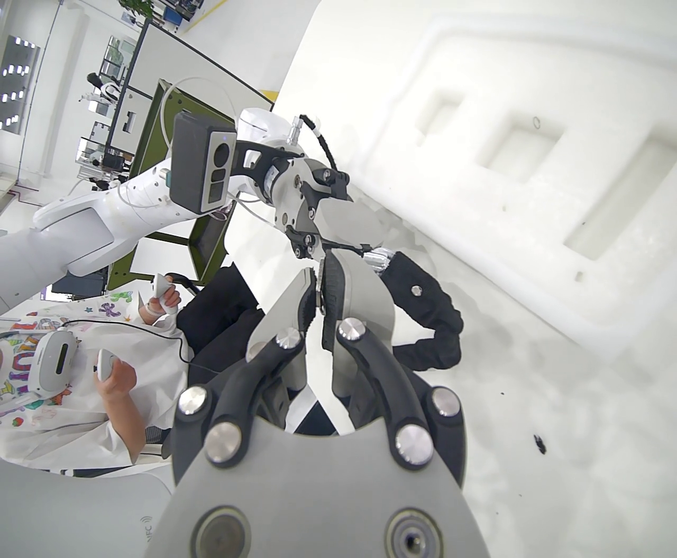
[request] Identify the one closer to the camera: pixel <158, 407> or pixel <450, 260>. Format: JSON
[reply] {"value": "pixel <450, 260>"}
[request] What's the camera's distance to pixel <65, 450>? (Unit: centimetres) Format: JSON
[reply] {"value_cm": 52.5}
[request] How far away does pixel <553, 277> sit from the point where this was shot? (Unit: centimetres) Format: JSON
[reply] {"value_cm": 17.3}
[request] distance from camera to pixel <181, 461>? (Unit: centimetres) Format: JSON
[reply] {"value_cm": 5.8}
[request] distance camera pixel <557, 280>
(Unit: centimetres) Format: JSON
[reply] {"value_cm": 17.2}
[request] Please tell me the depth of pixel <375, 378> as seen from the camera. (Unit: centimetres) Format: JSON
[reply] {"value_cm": 6.8}
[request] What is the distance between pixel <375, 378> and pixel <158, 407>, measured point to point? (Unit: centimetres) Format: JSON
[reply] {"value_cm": 81.8}
